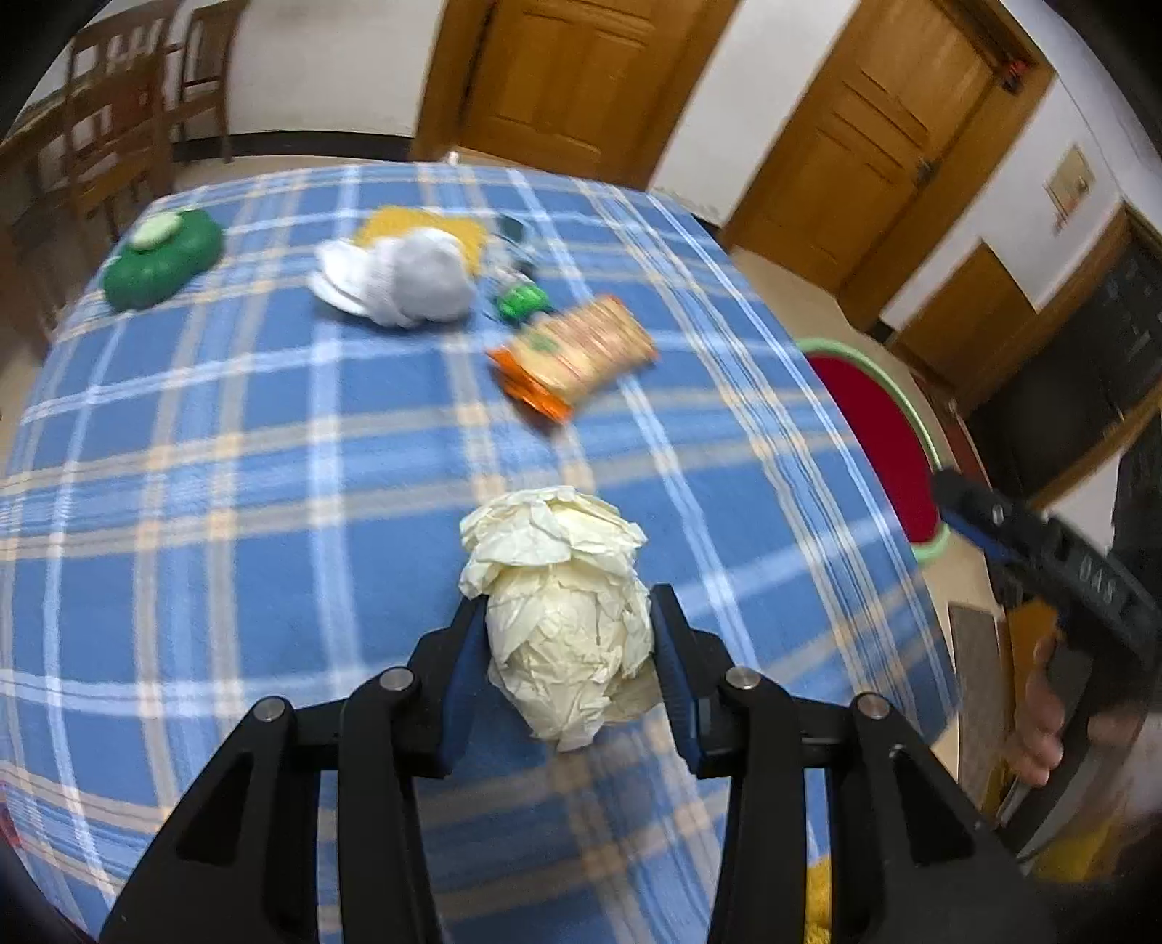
Checking: how far is the orange snack packet from my camera right now? Tell me briefly. About 20.6 centimeters from the camera.
2 centimeters wide hole, the crumpled cream ball pass or not
(yes/no) No
What's the depth to the crumpled cream ball? Answer in a sentence. It's 9.8 centimeters away.
Checking: how far is the blue plaid tablecloth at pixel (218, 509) from my camera right now? Tell me briefly. 13.6 centimeters from the camera.
